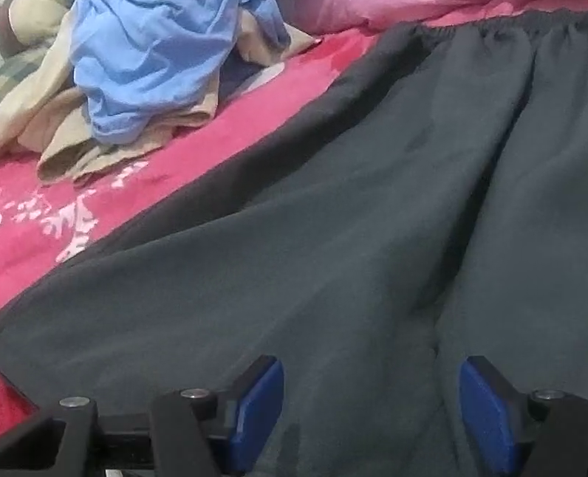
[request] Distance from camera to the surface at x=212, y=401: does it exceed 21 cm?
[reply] No
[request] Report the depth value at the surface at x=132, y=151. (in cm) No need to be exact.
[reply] 51
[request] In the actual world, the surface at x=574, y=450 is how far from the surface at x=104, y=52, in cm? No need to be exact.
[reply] 58
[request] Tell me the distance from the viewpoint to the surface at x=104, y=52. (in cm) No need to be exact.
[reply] 54
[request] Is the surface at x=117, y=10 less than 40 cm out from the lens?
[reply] No
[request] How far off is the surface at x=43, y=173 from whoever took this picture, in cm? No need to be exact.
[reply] 55
